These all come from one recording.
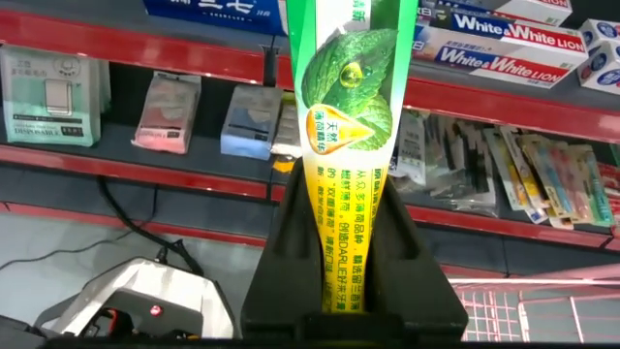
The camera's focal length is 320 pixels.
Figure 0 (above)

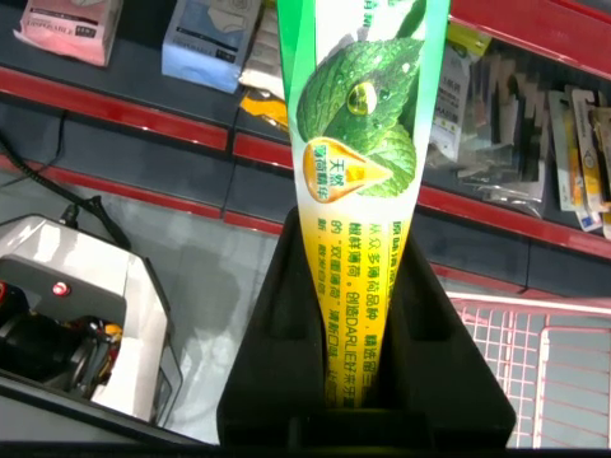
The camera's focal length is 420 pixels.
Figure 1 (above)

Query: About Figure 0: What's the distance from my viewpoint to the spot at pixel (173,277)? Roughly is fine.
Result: 100 cm
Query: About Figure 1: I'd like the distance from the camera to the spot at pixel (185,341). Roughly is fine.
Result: 112 cm
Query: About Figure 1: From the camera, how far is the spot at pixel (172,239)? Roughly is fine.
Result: 114 cm
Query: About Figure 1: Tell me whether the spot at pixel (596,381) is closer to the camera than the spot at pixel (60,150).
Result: No
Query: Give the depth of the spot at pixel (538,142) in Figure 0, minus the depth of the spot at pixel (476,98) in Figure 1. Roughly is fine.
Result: 14 cm
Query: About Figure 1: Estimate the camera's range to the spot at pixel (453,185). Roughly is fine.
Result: 73 cm
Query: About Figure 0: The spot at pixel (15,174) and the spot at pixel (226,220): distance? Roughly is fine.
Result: 75 cm
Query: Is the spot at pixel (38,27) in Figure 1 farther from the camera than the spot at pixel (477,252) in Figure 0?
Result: No
